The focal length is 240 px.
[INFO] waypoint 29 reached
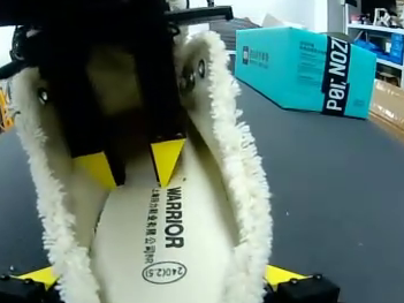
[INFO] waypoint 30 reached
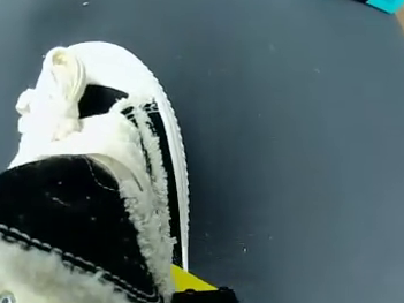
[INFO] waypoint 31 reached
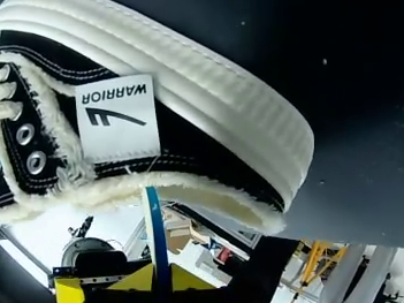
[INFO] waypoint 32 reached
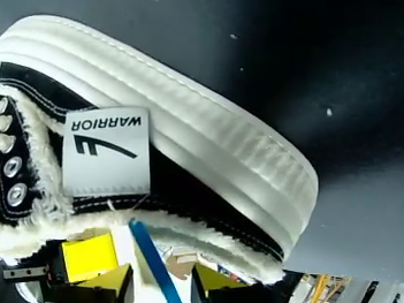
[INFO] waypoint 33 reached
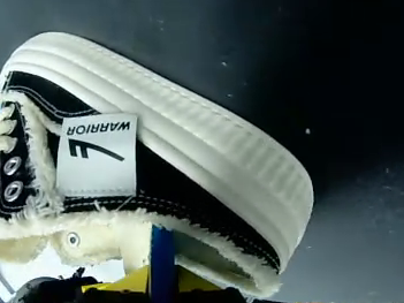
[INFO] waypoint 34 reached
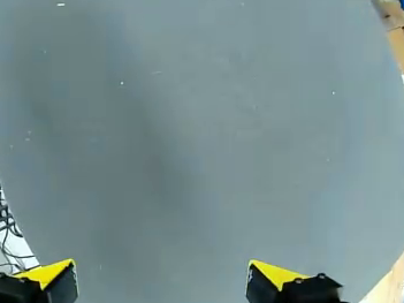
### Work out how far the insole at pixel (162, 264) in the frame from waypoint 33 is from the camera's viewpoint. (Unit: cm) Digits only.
8.8

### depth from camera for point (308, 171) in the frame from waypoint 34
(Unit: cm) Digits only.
29.0

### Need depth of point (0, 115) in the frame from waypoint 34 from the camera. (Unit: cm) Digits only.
18.7

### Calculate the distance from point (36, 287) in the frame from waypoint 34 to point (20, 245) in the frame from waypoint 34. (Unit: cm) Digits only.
105.4

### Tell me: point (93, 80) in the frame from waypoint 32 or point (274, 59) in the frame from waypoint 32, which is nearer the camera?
point (274, 59) in the frame from waypoint 32

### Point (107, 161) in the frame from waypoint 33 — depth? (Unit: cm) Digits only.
9.2

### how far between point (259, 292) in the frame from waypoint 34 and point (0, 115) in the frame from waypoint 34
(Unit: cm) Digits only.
27.4

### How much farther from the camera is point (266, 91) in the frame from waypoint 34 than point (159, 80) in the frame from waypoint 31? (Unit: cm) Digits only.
16.9

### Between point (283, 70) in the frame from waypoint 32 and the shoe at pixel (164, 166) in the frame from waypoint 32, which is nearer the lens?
point (283, 70) in the frame from waypoint 32

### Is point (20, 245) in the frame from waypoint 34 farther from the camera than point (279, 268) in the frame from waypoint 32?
yes

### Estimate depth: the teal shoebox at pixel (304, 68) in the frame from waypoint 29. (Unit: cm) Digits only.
38.0

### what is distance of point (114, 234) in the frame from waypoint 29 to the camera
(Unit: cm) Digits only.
10.4

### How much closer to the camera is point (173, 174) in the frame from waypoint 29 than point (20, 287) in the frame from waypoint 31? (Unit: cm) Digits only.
194.2

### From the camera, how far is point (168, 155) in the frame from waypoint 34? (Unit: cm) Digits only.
23.9

